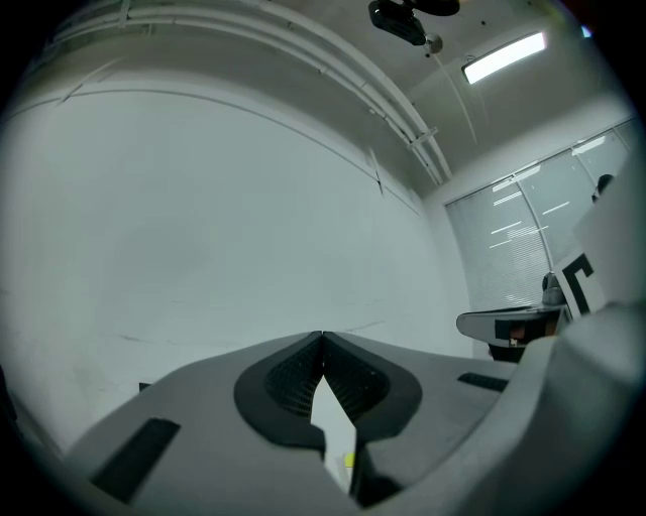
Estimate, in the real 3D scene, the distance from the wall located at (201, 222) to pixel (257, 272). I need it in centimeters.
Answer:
~24 cm
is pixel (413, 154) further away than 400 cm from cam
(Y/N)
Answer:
N
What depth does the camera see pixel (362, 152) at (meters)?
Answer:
Estimated at 1.33 m.
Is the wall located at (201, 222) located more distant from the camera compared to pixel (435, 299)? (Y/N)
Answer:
N
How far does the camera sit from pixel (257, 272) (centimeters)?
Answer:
46 cm, roughly.
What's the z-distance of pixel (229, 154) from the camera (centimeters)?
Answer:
About 50 cm.
